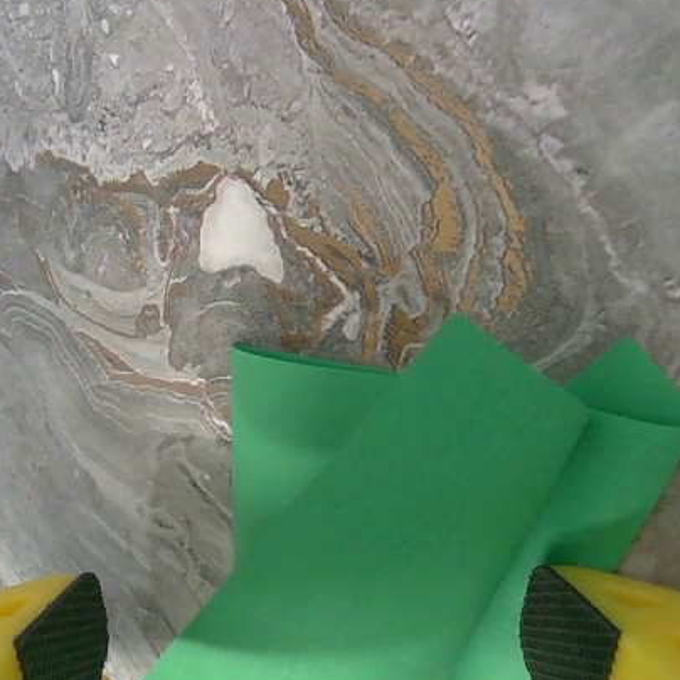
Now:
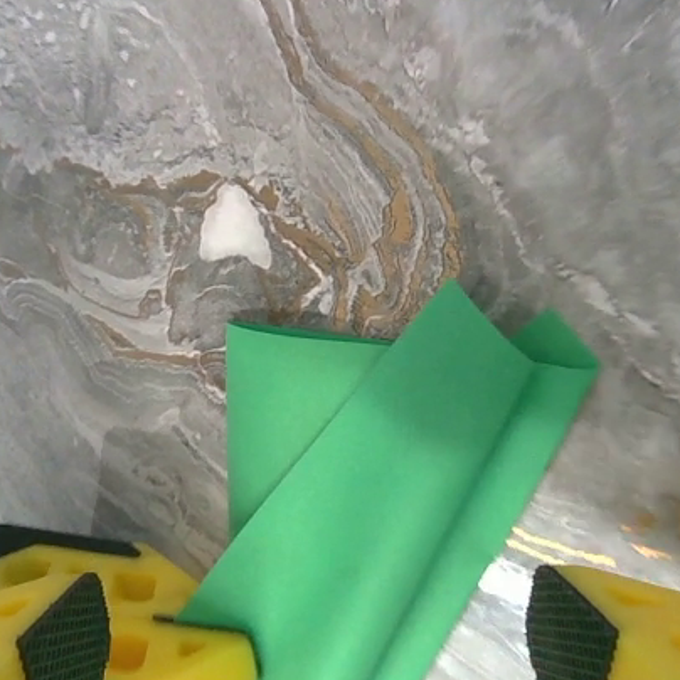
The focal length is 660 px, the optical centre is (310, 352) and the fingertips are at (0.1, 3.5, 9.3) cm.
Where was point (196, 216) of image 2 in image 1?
[193, 218]
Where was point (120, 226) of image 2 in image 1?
[110, 230]
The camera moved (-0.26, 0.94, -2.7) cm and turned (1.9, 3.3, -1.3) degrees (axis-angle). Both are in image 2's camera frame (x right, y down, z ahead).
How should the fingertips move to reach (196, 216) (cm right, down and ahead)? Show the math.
Match in image 1: (193, 218)
Lens distortion: small
Without the rotation = (193, 218) rotated by (-1.9, -3.3, 1.3) degrees = (157, 236)
Disparity in x = 157 − 196 = -39 px
Pixels from centre = 157 − 310 = -153 px
Depth = (focal length × move right − pixels from centre × move ahead) ÷ disparity = (660 × (-0.26) − (-153) × (-2.7)) ÷ (-39) = (-171.6 − 413.1) ÷ (-39) = -584.7 ÷ (-39) = 15.0 cm
Right of the camera = (x − centre x) × depth ÷ focal length = (196 − 310) × 15.0 ÷ 660 = -2.6 cm
Down from the camera = (y − centre y) × depth ÷ focal length = (216 − 352) × 15.0 ÷ 660 = -3.1 cm
From the fingertips = (right, down, depth) − fingertips = (-2.6, -3.1, 15.0) − (0.1, 3.5, 9.3) = (-2.7, -6.6, 5.7) cm
Between the fingers? no
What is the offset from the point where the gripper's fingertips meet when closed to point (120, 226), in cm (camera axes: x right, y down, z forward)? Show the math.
Match in image 1: (110, 230)
Lens distortion: small
Without the rotation = (110, 230) rotated by (-1.9, -3.3, 1.3) degrees = (72, 245)
Disparity in x = 72 − 120 = -48 px
Pixels from centre = 72 − 310 = -238 px
Depth = (focal length × move right − pixels from centre × move ahead) ÷ disparity = (660 × (-0.26) − (-238) × (-2.7)) ÷ (-48) = (-171.6 − 642.6) ÷ (-48) = -814.2 ÷ (-48) = 17.0 cm
Right of the camera = (x − centre x) × depth ÷ focal length = (120 − 310) × 17.0 ÷ 660 = -4.9 cm
Down from the camera = (y − centre y) × depth ÷ focal length = (226 − 352) × 17.0 ÷ 660 = -3.2 cm
From the fingertips = (right, down, depth) − fingertips = (-4.9, -3.2, 17.0) − (0.1, 3.5, 9.3) = (-5.0, -6.7, 7.7) cm
Between the fingers? no
